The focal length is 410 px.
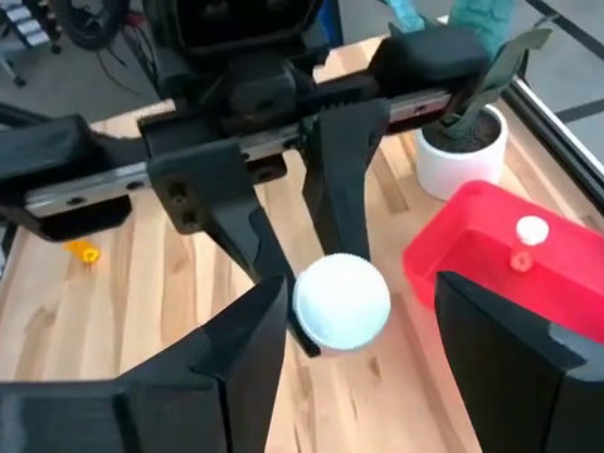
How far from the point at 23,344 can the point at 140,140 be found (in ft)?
1.528

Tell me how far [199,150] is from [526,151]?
0.472m

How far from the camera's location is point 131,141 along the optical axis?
0.154 metres

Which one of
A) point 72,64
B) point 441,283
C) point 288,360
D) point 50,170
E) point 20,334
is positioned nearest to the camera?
point 441,283

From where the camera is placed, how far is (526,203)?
1.199 ft

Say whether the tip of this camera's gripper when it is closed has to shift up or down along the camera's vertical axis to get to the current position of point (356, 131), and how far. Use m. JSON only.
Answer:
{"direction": "up", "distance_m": 0.052}

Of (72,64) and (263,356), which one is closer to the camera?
(263,356)

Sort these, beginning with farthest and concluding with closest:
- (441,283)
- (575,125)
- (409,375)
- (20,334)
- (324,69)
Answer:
(575,125)
(324,69)
(20,334)
(409,375)
(441,283)

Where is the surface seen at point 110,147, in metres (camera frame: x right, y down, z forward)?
(-0.068, -0.028, 0.151)

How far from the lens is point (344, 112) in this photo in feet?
0.475

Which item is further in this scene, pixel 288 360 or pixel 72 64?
pixel 72 64

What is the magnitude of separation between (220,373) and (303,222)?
445 mm

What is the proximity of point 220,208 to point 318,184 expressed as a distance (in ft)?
0.131

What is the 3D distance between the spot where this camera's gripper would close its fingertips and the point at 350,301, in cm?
0.6

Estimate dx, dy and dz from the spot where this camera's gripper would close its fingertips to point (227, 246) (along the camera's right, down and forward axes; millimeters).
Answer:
(-44, -11, 38)

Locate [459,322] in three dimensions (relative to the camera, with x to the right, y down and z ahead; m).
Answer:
(0.035, 0.021, 0.089)

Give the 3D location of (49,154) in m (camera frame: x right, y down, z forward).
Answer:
(-0.075, -0.021, 0.127)

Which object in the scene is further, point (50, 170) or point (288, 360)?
point (288, 360)

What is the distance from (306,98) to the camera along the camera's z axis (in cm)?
15.5

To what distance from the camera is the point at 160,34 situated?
0.470 feet

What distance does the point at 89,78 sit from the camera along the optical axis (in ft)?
8.564

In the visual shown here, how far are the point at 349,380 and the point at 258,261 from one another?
27.9 centimetres

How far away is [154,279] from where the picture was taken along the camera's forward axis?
0.509m

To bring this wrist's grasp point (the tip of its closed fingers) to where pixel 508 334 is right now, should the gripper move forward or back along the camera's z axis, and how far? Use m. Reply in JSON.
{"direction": "back", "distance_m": 0.039}

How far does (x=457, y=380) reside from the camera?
0.302ft

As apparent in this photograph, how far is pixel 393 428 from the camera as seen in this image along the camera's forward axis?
344 mm

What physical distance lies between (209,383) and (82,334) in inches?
19.65
